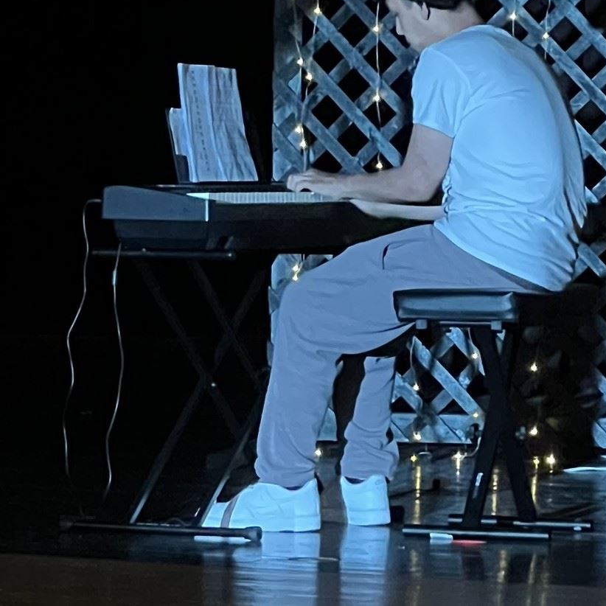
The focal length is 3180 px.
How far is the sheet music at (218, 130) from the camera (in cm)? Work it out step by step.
Edge pixels: (194, 63), (219, 182)
True size ≈ 23.7 cm
Size in pixels = √((219 − 194)² + (182 − 63)²) = 122 px
Distance from the camera = focal length × true size ÷ size in pixels = 3180 × 23.7 ÷ 122 = 617.8 cm
